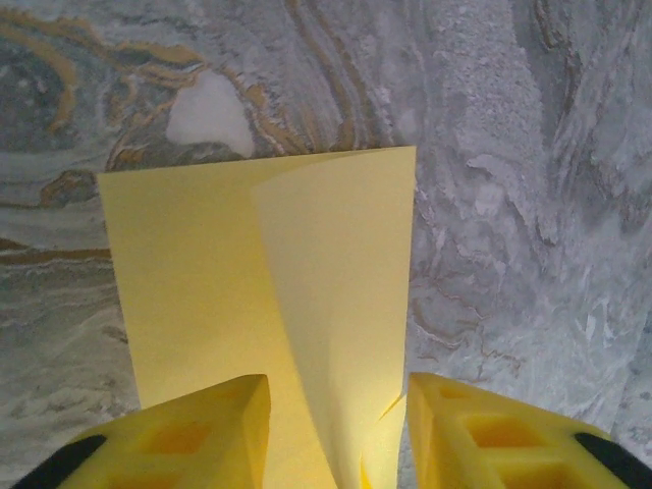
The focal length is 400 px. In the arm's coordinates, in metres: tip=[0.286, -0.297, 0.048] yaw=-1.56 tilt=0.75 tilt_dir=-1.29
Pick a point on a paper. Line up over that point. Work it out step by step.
Paper: at (257, 265)
Going straight down, the gripper lands at: (265, 345)
Gap right in the picture ≈ -0.002 m
Gap up in the picture ≈ 0.025 m
Picture right, in the arm's axes = (cos(yaw), sin(yaw)) = (cos(-1.56), sin(-1.56)) = (0.011, -1.000)
Picture up, in the arm's axes = (-sin(yaw), cos(yaw)) = (1.000, 0.011)
Move = gap right * picture right + gap up * picture up = -0.002 * (0.011, -1.000) + 0.025 * (1.000, 0.011) = (0.025, 0.002) m
New position = tip + move = (0.286, -0.297) + (0.025, 0.002) = (0.311, -0.295) m
Length of the move = sqrt(0.025^2 + 0.002^2) = 0.025 m
Lined up before the move (within 0.02 m)? 0.025 >= 0.02, so no
